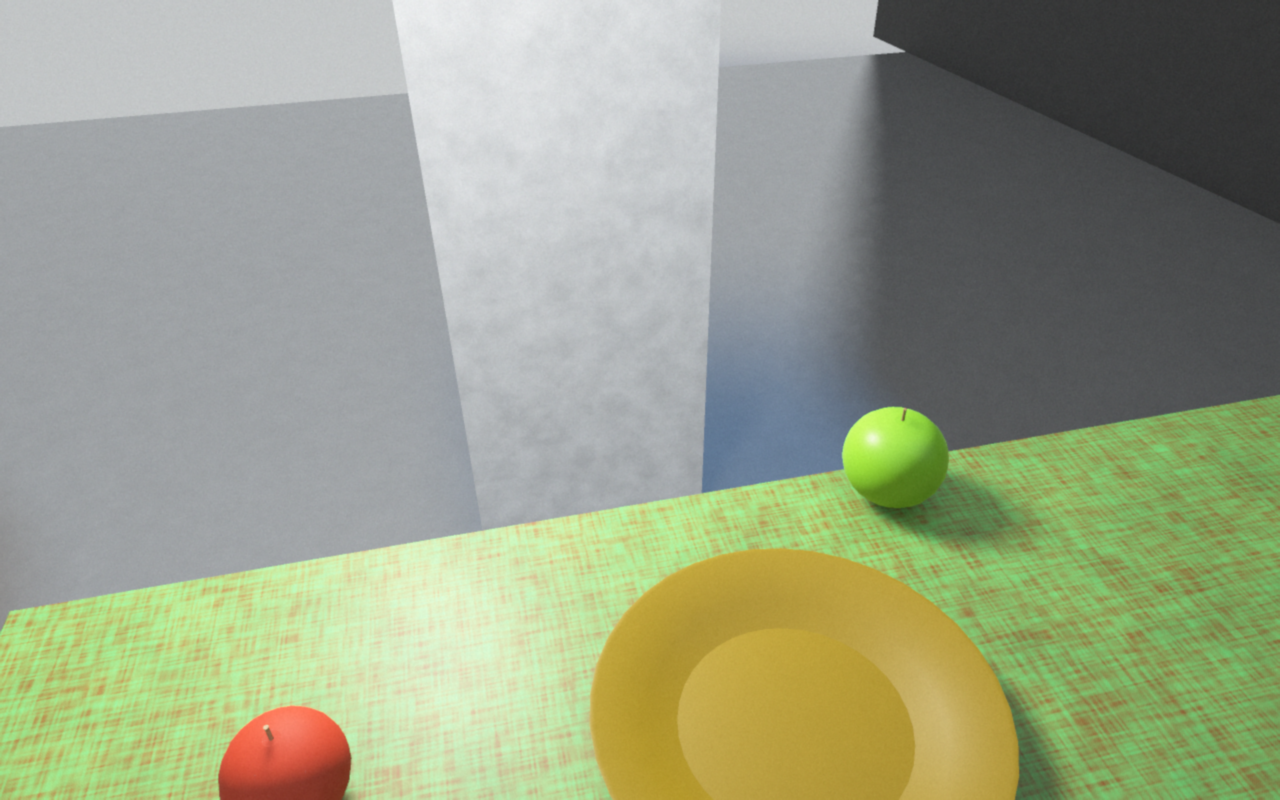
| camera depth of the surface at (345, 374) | 243.9 cm |
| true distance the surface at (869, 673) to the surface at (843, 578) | 6.4 cm |
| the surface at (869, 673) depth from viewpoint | 53.6 cm |
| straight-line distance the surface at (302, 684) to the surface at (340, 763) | 10.1 cm |
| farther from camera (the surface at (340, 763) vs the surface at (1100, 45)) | The surface at (1100, 45) |
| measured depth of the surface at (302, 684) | 54.0 cm |
